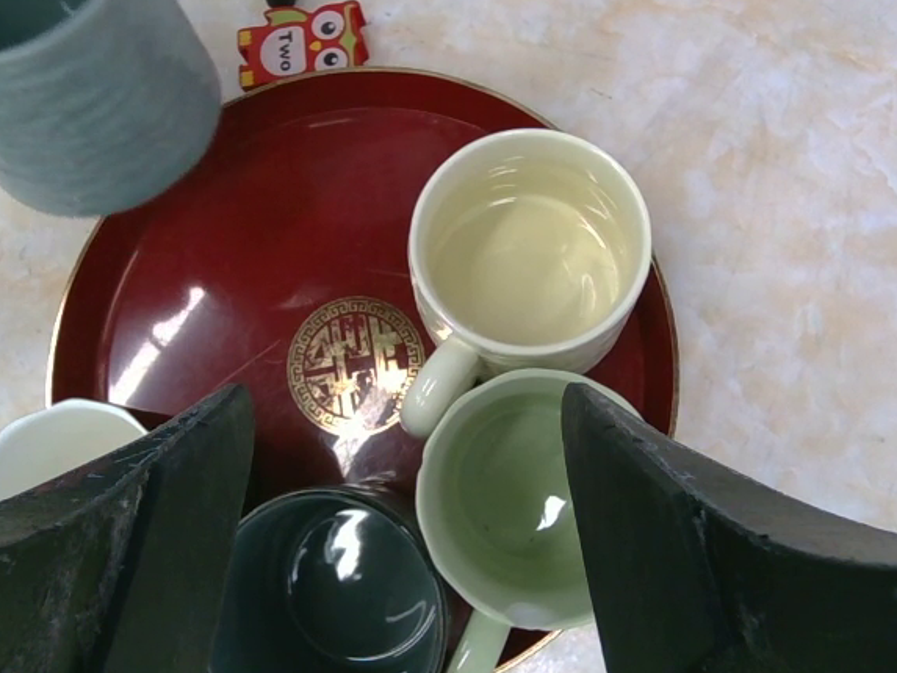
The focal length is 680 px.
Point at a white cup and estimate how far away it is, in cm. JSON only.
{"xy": [75, 431], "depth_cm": 23.4}
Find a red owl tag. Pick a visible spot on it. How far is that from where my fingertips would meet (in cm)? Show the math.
Where the fingertips would meet: pixel (406, 400), depth ≈ 14.9 cm
Red owl tag: pixel (306, 43), depth ≈ 36.6 cm
Ahead = object depth - fingertip depth = 36.6 - 14.9 = 21.7 cm
Right of the fingertips ≈ -6.0 cm
Down from the fingertips ≈ -16.3 cm
Straight-line distance = √(ahead² + right² + down²) = √(21.7² + (-6.0)² + (-16.3)²) = 27.8 cm
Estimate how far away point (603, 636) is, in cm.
11.9
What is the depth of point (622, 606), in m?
0.107
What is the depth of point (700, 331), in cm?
32.8
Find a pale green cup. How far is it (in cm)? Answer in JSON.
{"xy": [490, 493], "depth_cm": 26.7}
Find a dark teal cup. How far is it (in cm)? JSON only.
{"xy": [334, 608], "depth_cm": 30.7}
